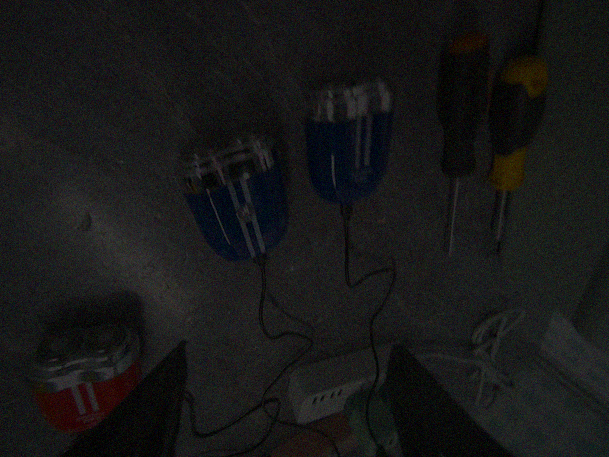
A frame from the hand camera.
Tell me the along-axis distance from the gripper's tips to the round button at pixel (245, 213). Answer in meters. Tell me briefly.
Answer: 0.065 m forward.
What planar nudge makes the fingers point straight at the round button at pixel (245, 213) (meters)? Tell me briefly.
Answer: I'd say 0.022 m to the left and 0.029 m up.
